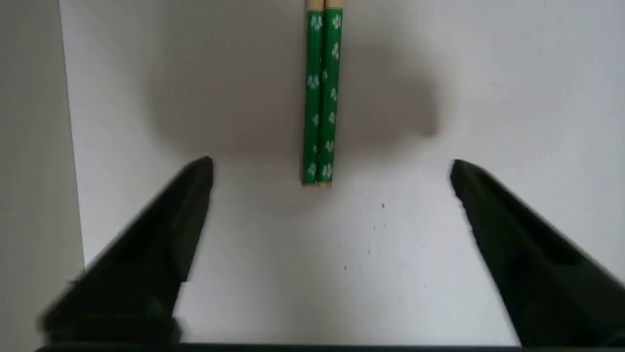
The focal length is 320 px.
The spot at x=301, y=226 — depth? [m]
~0.170 m
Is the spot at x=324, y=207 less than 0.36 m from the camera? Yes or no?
Yes
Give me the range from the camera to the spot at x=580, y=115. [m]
~0.157 m
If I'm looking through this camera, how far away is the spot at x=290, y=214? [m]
~0.168 m
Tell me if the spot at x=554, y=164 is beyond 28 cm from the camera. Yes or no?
No
